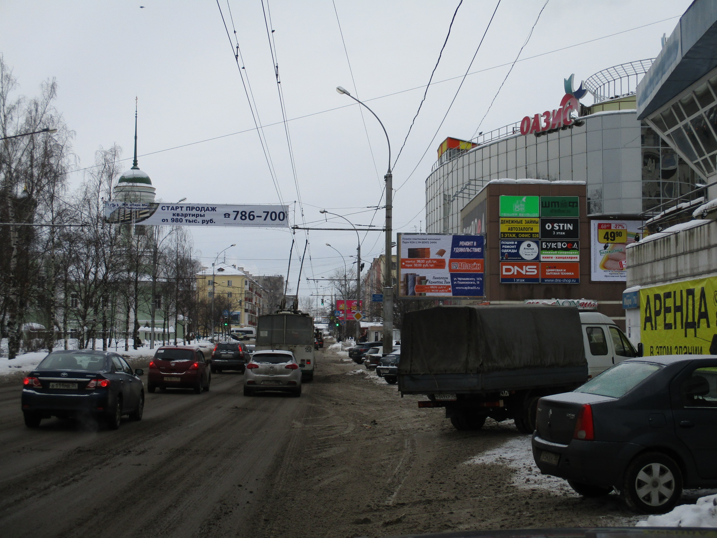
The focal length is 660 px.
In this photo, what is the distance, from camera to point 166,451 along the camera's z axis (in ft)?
32.4

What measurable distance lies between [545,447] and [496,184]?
42353 mm

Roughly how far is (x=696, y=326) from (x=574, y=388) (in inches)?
263

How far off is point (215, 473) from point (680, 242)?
54.4 feet

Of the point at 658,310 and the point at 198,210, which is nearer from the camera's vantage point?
the point at 658,310

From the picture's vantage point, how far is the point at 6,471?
7.95 metres

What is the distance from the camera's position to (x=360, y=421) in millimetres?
14906

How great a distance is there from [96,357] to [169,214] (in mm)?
14326

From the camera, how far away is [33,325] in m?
52.3

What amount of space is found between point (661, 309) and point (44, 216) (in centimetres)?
2961

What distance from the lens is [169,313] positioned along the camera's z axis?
67562 mm

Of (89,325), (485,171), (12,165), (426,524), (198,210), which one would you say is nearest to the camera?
(426,524)

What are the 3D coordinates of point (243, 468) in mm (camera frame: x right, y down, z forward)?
(-1533, 2650, 8758)

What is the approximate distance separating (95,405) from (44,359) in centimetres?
164

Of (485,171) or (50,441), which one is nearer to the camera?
(50,441)

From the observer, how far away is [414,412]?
16906mm

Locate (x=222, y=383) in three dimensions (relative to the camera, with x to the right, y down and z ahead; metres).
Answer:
(-5.82, 4.92, 28.28)

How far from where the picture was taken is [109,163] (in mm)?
42812

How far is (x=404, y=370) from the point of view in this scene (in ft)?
41.6

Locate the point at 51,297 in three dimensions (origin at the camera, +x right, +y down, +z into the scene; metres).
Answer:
(-17.27, 1.61, 37.12)

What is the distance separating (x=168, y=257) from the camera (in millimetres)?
60719

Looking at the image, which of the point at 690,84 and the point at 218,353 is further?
the point at 218,353

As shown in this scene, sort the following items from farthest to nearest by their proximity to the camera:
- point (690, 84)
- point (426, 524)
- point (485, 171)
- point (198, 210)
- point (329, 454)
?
point (485, 171) > point (198, 210) > point (690, 84) > point (329, 454) > point (426, 524)
